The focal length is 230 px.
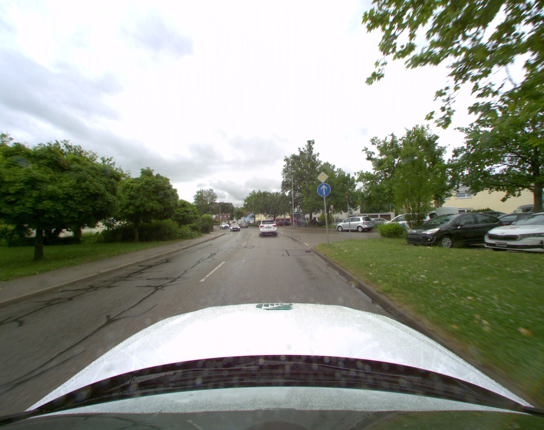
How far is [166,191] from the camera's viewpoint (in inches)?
621

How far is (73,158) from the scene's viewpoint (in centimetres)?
973

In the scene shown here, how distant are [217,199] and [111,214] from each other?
63.2m

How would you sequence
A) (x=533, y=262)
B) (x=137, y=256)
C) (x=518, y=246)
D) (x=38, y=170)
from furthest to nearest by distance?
(x=137, y=256) > (x=38, y=170) > (x=518, y=246) > (x=533, y=262)

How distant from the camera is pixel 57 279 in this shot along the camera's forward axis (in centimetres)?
663

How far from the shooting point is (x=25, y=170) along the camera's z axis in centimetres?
808

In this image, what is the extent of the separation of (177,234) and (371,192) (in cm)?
2099

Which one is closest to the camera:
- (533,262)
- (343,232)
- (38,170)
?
(533,262)

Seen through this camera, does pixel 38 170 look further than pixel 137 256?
No

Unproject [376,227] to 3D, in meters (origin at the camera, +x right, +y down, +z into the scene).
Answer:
(6.73, 0.81, 14.47)

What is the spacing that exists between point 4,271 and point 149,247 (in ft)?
23.7

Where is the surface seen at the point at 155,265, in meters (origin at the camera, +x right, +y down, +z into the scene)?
(-4.39, 1.88, 8.43)

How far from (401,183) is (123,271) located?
14.1 m

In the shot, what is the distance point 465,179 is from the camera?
17.3m

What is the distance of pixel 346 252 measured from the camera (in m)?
8.12

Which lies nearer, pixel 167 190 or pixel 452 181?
pixel 167 190

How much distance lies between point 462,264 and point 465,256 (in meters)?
1.31

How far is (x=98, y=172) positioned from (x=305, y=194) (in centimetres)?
2643

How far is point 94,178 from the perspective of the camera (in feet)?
31.8

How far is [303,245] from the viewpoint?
12791mm

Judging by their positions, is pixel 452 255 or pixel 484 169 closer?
pixel 452 255

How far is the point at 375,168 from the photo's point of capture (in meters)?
28.6

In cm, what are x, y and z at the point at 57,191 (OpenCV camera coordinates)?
(-804, -86, 843)
